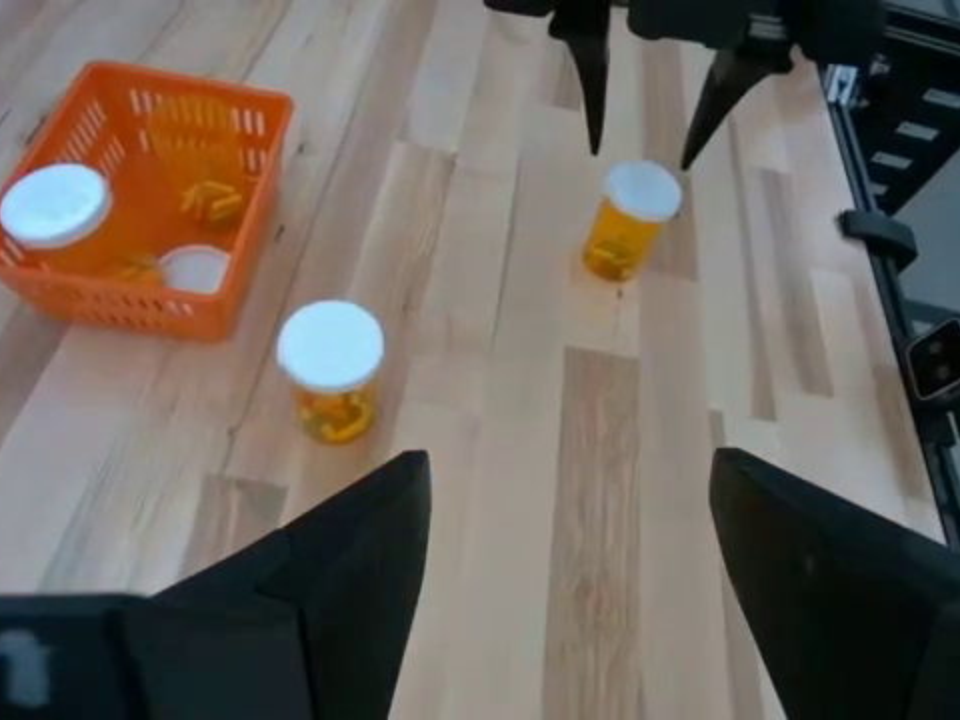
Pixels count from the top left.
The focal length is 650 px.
> If the pill bottle at (329,337) were pushed sideways until it fit snugly against the round white cap at (645,193), which way would it travel in the photo, right or left?
right
> Should the operator aim the camera further right or left to frame the round white cap at (645,193) in the middle?
right
